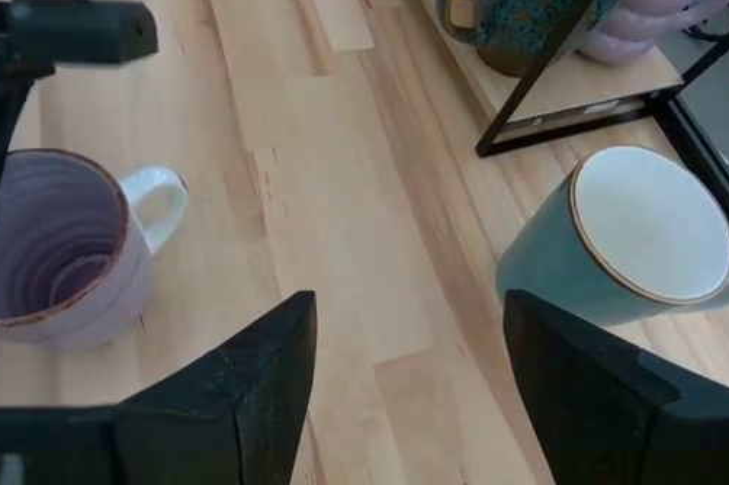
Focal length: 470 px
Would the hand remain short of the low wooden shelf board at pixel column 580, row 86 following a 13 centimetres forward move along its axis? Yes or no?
yes
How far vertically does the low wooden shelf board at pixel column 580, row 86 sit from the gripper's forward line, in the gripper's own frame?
2.8 centimetres up
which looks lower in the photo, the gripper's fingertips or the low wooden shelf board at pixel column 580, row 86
the gripper's fingertips
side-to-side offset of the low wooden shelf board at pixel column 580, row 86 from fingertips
16.4 centimetres right
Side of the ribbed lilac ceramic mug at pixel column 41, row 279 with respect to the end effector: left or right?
left
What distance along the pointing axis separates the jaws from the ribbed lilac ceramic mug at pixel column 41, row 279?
approximately 15.3 centimetres
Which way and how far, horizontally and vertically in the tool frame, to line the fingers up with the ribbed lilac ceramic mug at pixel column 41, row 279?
20.7 centimetres left / 7.1 centimetres down
